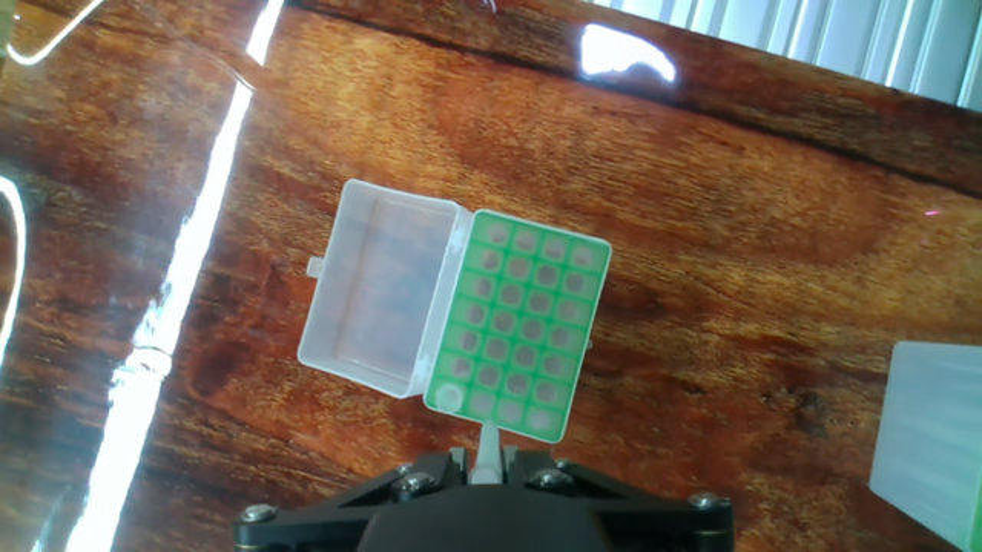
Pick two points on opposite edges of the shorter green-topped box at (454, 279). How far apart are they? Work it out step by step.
True span ~ 11.1 cm
Edges: (425, 394), (471, 215)
Apparent span = sqrt((471 - 425)**2 + (394 - 215)**2) = 185 px
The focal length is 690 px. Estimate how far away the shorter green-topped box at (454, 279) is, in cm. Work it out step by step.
Depth = focal length * true span / apparent span = 690 * 11.1 / 185 = 41.4 cm
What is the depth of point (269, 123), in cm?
55.3
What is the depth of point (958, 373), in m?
0.452
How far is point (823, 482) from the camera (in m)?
0.538
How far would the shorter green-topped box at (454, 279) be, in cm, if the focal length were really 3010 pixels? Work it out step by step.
Depth = focal length * true span / apparent span = 3010 * 11.1 / 185 = 180.6 cm
